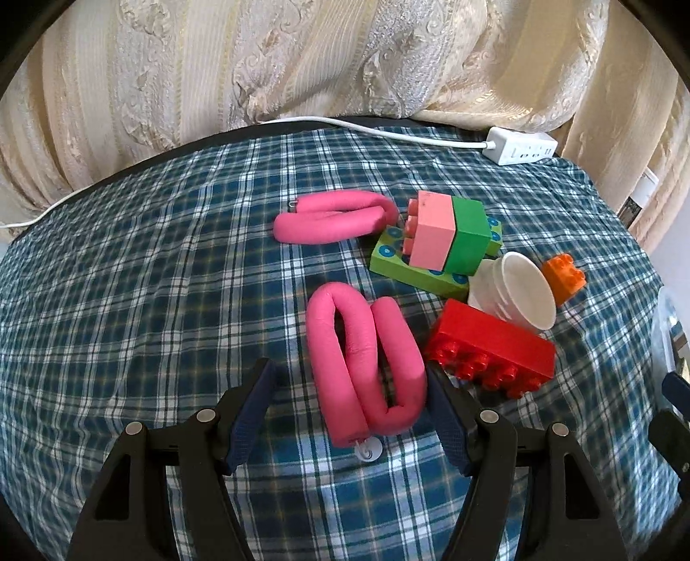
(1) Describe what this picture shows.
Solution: A gripper's two dark fingers reach towards a bent pink foam-like object on a plaid-covered surface, with another pink piece, colourful toy bricks, a white cup and a power strip nearby, and pale curtains behind.
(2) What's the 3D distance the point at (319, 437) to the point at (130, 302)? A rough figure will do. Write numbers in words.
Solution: Fifteen centimetres.
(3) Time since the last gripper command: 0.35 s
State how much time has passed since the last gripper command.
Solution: It has been 0.35 s since the last gripper command.
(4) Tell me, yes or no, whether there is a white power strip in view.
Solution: Yes, a white power strip with a cord is in view.
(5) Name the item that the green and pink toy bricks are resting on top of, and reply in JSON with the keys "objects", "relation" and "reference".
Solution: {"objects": "green and pink toy bricks", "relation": "on", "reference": "light green block with blue dots"}
